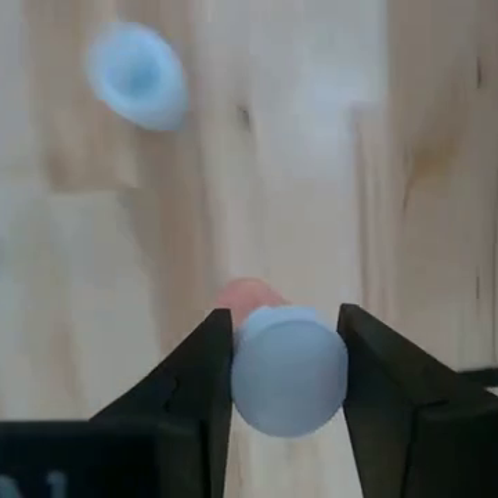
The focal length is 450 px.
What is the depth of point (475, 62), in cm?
22.1
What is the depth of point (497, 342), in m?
0.245
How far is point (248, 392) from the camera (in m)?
0.089
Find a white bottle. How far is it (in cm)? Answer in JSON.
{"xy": [133, 64], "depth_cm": 16.1}
